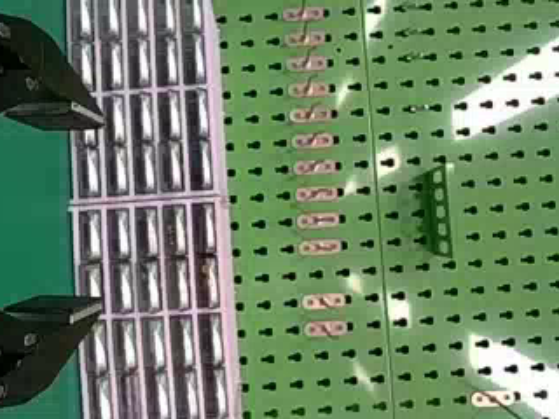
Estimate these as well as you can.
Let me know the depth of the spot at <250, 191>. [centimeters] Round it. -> Looks like 71 cm.
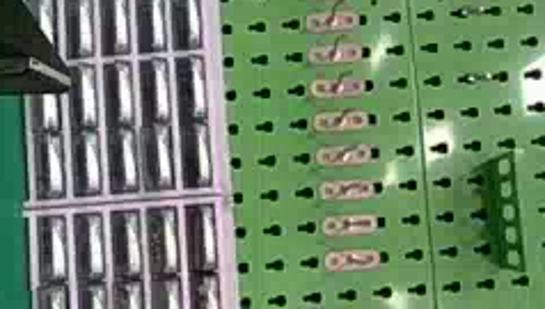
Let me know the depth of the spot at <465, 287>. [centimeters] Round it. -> Looks like 68 cm.
